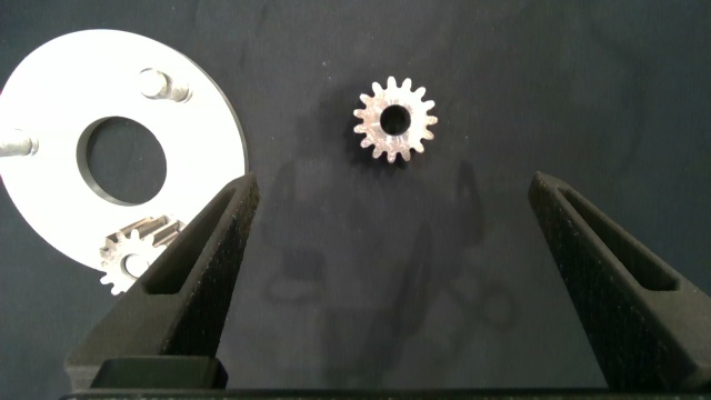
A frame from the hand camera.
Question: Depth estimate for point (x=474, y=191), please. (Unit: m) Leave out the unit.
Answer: 0.213

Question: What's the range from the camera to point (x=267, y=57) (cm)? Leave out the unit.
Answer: 19.6

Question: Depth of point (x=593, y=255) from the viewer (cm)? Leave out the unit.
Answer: 9.0

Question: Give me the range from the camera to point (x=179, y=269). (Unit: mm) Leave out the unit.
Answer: 87

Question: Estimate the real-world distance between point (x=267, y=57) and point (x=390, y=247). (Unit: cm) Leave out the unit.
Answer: 13.0

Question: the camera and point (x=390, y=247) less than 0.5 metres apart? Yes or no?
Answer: yes

